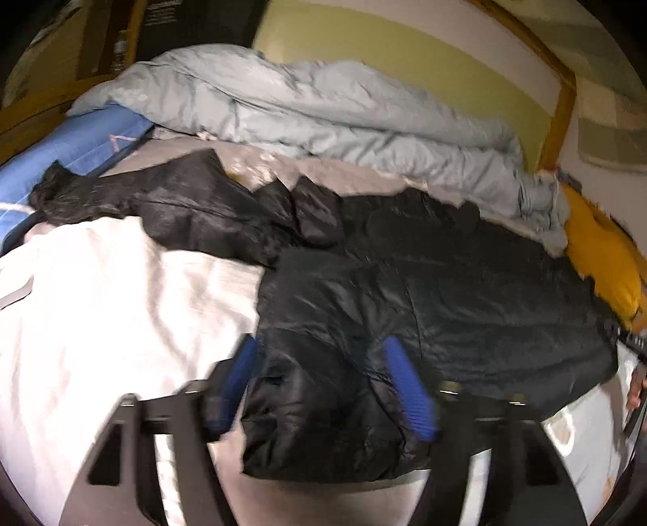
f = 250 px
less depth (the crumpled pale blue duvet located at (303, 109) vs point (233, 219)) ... point (233, 219)
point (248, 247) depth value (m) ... 0.210
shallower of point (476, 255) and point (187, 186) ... point (187, 186)
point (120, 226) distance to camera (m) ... 0.216
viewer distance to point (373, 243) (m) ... 0.285
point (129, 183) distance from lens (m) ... 0.259
